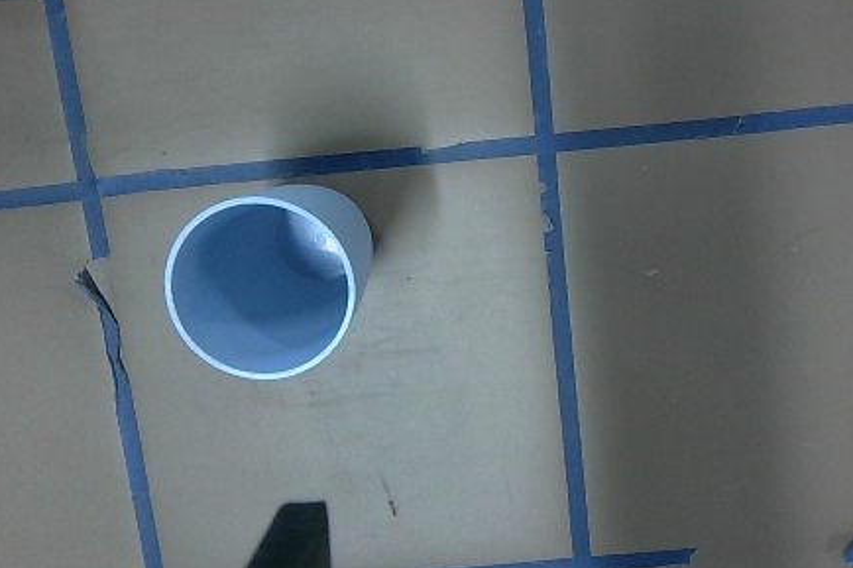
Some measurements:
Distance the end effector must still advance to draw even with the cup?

301 millimetres

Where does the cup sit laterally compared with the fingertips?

147 millimetres to the left

